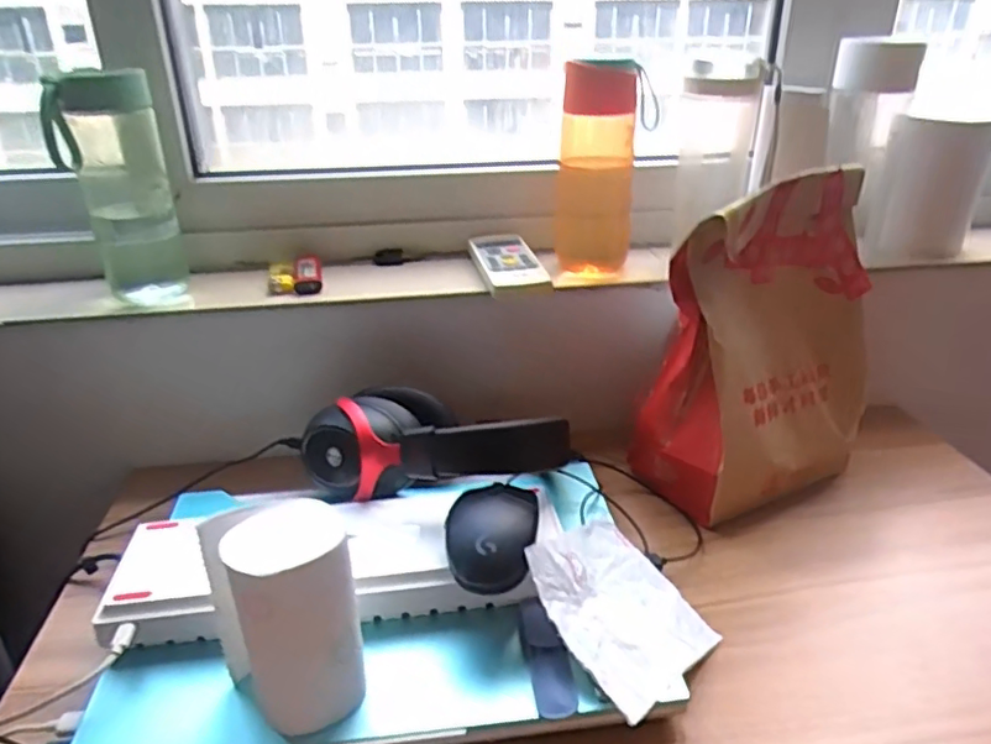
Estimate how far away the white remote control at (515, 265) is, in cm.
66.8
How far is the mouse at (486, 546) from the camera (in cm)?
47.5
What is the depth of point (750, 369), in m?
0.548
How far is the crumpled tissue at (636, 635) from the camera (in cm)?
46.6
